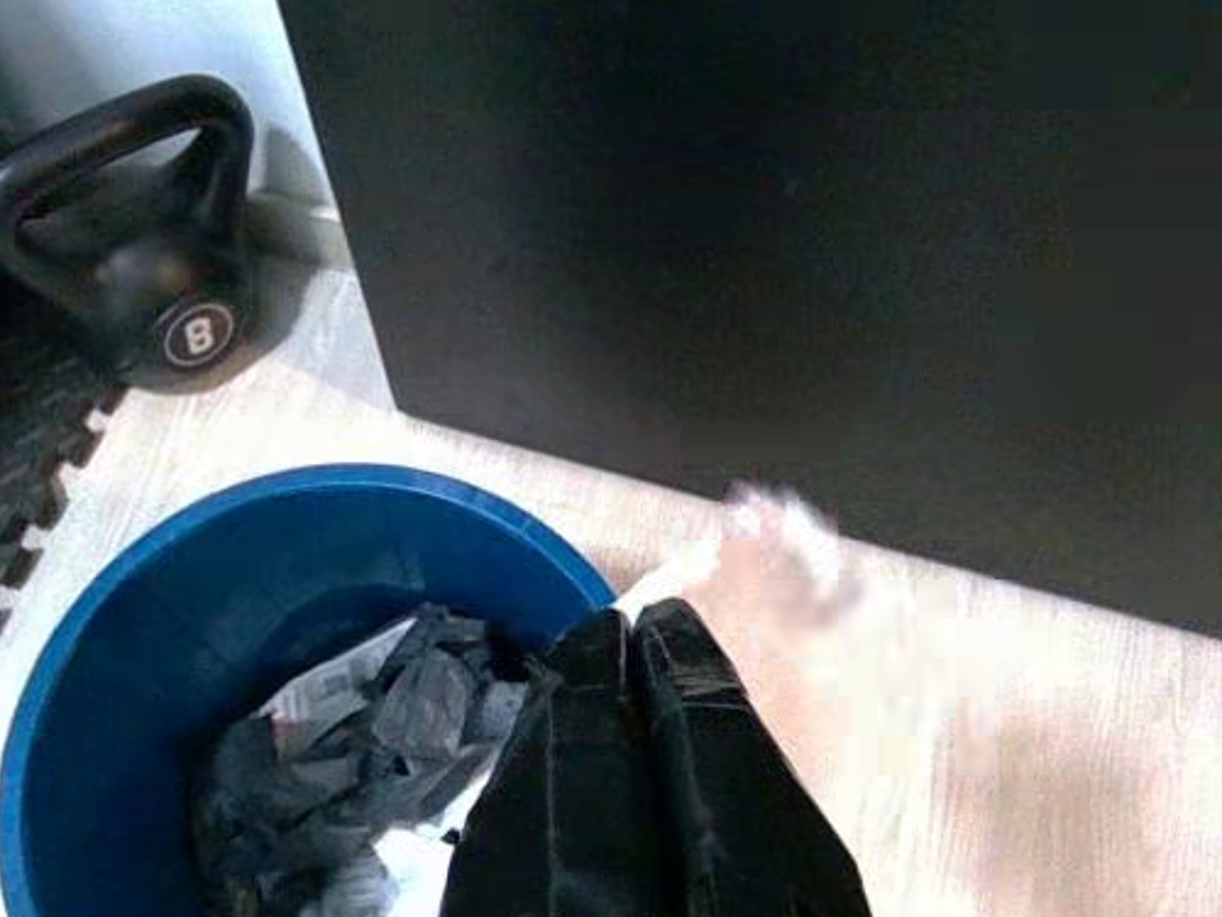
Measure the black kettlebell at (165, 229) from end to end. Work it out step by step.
True size ≈ 21.6 cm
Edges: (61, 125), (253, 317)
Size in pixels = √((253 − 61)² + (317 − 125)²) = 272 px
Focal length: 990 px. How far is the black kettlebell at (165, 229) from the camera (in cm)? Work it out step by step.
Depth = focal length × true size / size in pixels = 990 × 21.6 / 272 = 78.6 cm
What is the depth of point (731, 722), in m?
0.080
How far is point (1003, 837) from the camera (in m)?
0.664
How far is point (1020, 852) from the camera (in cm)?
66.1
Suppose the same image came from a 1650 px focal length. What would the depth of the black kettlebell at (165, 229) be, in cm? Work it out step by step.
Depth = focal length × true size / size in pixels = 1650 × 21.6 / 272 = 131.0 cm
